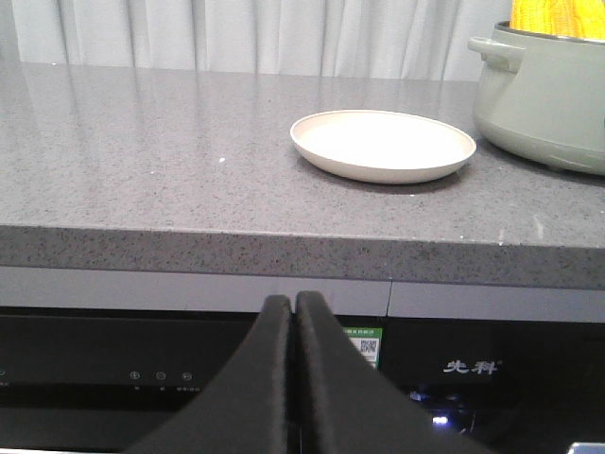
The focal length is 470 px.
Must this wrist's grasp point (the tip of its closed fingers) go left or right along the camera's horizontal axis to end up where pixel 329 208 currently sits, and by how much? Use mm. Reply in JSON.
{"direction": "right", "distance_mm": 34}

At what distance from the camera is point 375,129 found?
1.918 ft

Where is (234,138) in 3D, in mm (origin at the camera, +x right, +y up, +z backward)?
(-68, 84, -572)

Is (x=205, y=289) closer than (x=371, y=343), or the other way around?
(x=205, y=289)

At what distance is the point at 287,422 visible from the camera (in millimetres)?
77

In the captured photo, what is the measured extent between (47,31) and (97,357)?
0.74m

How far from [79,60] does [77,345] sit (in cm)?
69.9

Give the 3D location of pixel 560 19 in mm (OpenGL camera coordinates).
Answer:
(314, 220, -553)

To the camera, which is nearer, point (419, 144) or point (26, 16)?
point (419, 144)

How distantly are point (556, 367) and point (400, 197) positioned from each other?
0.707 ft

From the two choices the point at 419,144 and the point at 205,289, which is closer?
the point at 205,289

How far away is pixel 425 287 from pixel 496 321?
78 mm

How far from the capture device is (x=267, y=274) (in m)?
0.39

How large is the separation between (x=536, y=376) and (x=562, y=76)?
286 mm

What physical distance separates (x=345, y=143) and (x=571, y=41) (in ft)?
0.78

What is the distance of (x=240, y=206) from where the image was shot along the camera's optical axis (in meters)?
0.41

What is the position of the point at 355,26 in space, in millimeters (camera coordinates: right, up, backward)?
(124, 342, -894)

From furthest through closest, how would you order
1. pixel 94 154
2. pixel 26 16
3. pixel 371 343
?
pixel 26 16 > pixel 94 154 > pixel 371 343

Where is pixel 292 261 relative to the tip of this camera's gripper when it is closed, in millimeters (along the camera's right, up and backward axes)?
(1, -14, -261)

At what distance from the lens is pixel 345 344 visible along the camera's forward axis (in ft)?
0.30

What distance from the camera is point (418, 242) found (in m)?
0.37

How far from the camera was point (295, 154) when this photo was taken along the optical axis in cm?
53.0

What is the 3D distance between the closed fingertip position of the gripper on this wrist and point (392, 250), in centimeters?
26.7

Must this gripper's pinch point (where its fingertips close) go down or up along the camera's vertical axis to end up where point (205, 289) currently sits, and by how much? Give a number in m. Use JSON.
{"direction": "down", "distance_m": 0.040}

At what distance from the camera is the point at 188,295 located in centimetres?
40.5

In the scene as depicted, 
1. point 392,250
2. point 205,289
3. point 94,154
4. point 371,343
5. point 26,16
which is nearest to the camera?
point 392,250

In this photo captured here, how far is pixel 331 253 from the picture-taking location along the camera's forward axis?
14.82 inches
